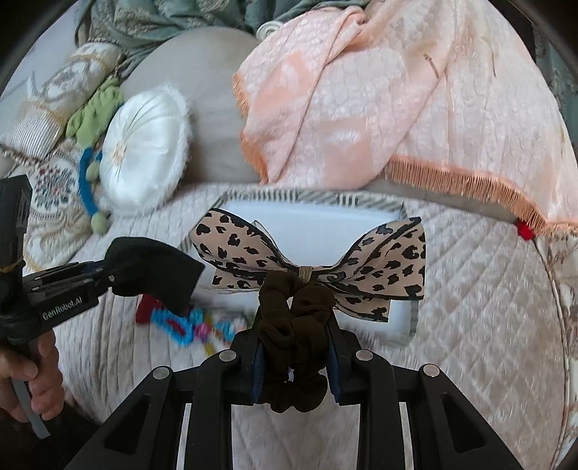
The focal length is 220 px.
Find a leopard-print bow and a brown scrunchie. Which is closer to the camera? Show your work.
Leopard-print bow: at (382, 268), depth: about 11.5 cm
Brown scrunchie: at (292, 335), depth: about 9.1 cm
Depths: 9.1 < 11.5
Closer: brown scrunchie
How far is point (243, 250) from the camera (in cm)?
13.0
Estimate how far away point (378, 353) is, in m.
0.209
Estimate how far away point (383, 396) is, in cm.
5.4
